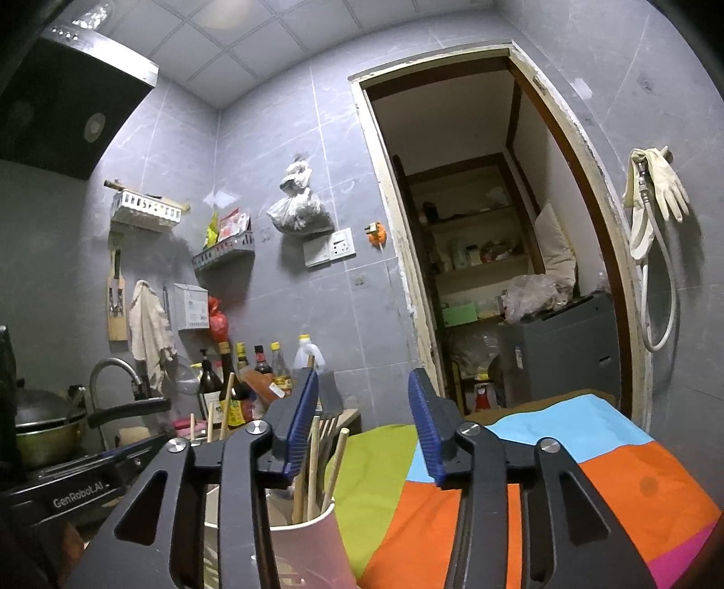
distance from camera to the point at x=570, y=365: 0.882 meters
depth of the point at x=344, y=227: 0.851 meters
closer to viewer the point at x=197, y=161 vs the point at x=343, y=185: The point at x=343, y=185
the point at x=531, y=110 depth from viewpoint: 1.021 meters
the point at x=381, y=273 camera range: 0.807 meters
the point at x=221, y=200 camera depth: 1.067 meters
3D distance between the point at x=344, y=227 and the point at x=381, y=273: 0.192 meters
